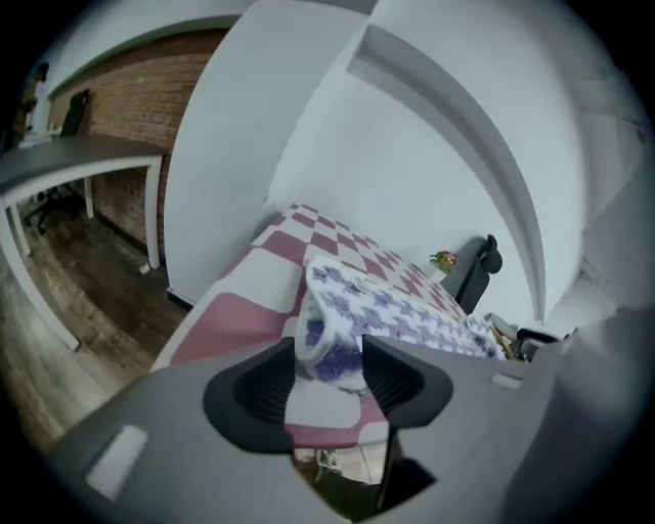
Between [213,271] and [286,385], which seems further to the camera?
[213,271]

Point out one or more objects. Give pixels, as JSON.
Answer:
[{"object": "white desk", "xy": [71, 169]}]

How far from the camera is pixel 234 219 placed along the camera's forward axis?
45.8cm

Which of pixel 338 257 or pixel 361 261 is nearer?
pixel 338 257

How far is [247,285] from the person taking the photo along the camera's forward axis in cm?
14.1

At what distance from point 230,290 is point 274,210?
0.560 metres

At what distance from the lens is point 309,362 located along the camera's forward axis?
0.101 metres

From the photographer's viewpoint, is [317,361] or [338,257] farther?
[338,257]

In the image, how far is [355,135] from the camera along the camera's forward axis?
1.615ft

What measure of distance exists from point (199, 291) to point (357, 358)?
0.821 meters

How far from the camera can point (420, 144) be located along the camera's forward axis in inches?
19.56

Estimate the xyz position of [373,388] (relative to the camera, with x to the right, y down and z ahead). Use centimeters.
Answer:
(3.2, 8.8, 8.7)

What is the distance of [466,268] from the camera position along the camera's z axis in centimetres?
80.4

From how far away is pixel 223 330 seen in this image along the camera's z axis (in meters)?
0.095

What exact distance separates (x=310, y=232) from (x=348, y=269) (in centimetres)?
15.4

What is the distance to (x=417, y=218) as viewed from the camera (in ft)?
2.146

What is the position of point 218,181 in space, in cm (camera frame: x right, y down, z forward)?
(-34.6, -25.5, 39.8)

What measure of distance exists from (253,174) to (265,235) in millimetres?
295
